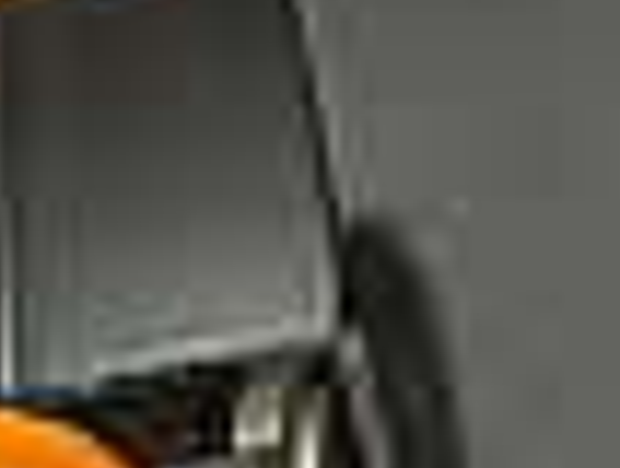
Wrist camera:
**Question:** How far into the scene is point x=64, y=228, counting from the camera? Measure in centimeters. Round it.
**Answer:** Close to 53 centimeters.

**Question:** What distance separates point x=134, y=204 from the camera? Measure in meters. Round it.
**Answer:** 0.52 meters.

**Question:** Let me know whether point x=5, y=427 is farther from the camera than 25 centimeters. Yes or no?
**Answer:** No.

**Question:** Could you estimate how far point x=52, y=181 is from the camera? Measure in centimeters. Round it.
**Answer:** I'd estimate 54 centimeters.

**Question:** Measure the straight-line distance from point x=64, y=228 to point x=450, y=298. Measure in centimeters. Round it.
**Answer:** About 21 centimeters.

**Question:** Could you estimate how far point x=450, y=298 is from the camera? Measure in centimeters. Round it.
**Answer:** About 42 centimeters.

